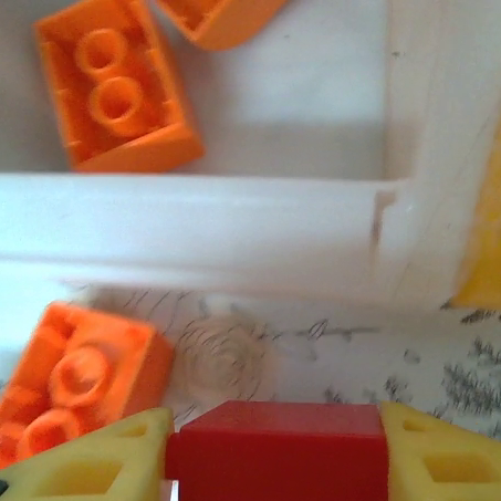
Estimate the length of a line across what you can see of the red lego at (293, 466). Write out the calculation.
True span ≈ 3.6 cm
Edge pixels: (166, 466), (387, 466)
Span in the image = 387 - 166 = 221 px
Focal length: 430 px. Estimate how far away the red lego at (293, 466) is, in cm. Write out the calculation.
Depth = focal length * true span / span in the image = 430 * 3.6 / 221 = 7.0 cm
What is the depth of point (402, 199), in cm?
7.2
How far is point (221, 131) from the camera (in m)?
0.132
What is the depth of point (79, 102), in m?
0.117
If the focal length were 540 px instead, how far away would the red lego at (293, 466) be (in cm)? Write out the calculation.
Depth = focal length * true span / span in the image = 540 * 3.6 / 221 = 8.8 cm
